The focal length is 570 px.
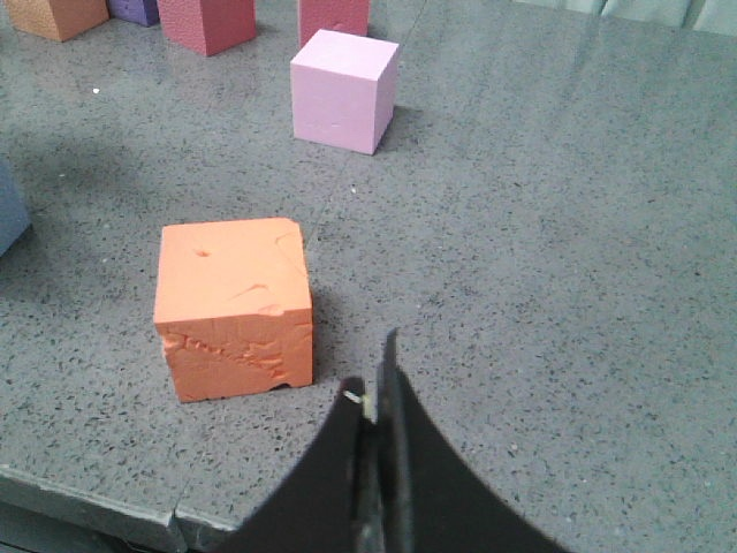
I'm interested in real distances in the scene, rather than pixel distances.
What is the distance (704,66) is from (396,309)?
46.8 centimetres

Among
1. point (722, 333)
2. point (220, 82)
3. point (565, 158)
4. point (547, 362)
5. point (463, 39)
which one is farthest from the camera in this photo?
point (463, 39)

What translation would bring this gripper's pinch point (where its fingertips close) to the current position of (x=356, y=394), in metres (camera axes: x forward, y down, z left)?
(-0.014, -0.008, 0.005)

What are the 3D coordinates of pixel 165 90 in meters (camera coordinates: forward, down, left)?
(0.470, -0.142, 0.164)

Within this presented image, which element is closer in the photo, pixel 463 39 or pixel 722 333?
pixel 722 333

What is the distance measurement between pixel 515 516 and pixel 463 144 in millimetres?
397

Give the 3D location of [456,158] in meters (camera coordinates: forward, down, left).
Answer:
(0.428, -0.079, -0.069)

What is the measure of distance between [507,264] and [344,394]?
26.4 centimetres

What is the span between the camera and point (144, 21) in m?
0.548

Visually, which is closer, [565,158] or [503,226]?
[503,226]

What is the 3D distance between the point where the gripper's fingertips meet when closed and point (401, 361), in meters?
0.178

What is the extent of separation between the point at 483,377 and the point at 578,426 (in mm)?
49

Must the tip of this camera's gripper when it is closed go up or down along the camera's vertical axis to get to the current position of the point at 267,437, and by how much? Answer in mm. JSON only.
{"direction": "down", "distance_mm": 47}

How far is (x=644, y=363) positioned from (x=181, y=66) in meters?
0.431

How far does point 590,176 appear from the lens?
422 mm

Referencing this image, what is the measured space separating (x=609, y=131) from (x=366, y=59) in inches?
8.41

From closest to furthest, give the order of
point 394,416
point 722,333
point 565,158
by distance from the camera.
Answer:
point 394,416 → point 722,333 → point 565,158

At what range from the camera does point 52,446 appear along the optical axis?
250 millimetres

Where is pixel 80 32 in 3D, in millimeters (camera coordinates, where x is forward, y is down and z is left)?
(531, -214, 264)

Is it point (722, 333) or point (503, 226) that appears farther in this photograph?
point (503, 226)

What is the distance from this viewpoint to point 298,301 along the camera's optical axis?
239mm

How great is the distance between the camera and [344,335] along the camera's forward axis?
30.2 cm

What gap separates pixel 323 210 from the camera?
14.75 inches

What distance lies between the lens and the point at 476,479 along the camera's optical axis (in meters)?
0.077

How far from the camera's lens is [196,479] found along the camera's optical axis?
0.243 meters

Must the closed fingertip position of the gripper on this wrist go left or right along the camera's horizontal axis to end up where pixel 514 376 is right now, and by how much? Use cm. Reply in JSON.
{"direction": "right", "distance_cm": 7.3}

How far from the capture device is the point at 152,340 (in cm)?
29.2
